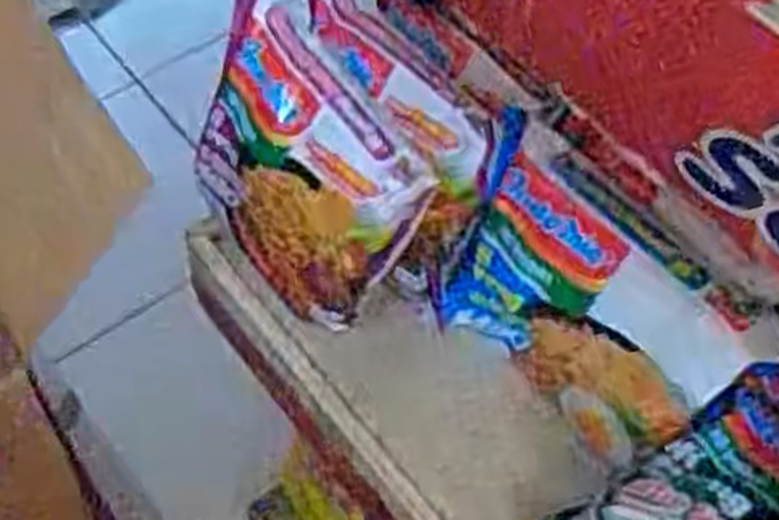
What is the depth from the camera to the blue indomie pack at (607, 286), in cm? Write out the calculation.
Edges: (492, 128), (778, 358)
Actual span parallel to the image plane ≈ 17.9 cm
Span in the image = √((778 − 492)² + (358 − 128)²) = 367 px
Focal length ≈ 1130 px
Distance from the camera = focal length × actual span ÷ span in the image = 1130 × 17.9 ÷ 367 = 55.1 cm
